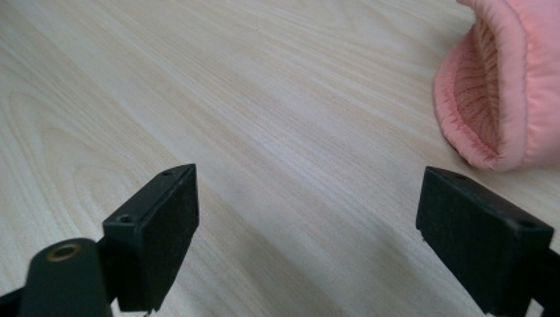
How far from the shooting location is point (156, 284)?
0.063 metres

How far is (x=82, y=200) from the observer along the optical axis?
0.135 metres

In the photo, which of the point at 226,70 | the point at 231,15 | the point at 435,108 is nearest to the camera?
the point at 435,108

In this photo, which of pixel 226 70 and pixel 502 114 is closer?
pixel 502 114

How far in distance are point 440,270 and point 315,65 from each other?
0.117 m

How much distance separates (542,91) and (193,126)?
0.469ft

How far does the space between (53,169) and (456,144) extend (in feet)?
0.636

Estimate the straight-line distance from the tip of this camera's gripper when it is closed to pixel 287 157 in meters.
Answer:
0.026

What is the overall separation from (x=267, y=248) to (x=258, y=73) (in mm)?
97

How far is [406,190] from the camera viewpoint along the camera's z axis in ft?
0.407

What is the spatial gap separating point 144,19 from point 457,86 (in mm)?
198

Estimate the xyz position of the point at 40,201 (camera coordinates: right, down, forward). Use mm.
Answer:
(-114, 21, 136)

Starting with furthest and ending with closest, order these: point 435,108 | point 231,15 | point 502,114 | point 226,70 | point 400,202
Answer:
1. point 231,15
2. point 226,70
3. point 435,108
4. point 400,202
5. point 502,114

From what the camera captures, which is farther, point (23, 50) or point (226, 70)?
point (23, 50)

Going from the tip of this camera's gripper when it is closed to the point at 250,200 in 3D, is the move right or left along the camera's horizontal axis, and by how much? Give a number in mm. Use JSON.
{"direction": "left", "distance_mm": 22}

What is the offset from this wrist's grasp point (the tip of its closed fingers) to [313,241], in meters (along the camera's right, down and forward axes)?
(0.005, 0.027, 0.005)

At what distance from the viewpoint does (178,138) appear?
0.147m

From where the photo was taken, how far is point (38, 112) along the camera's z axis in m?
0.163

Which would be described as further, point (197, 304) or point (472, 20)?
point (472, 20)

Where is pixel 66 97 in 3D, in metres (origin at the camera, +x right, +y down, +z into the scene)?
(-0.125, -0.036, 0.167)

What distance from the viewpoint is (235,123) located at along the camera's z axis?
148 mm

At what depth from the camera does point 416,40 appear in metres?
0.166

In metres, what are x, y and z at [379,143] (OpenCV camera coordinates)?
(0.047, -0.007, 0.136)

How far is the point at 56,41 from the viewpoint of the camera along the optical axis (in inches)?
7.58

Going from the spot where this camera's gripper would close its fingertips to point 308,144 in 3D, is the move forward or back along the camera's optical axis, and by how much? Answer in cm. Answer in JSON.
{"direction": "forward", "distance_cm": 2.6}

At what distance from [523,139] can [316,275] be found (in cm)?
8.7

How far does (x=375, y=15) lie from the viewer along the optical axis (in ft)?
0.586
